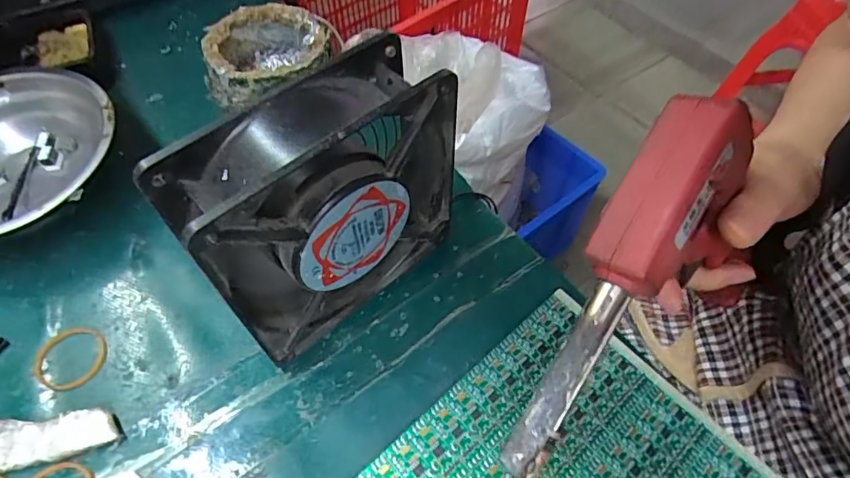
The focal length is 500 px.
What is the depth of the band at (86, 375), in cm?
25.2
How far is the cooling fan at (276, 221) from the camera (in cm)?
22.7
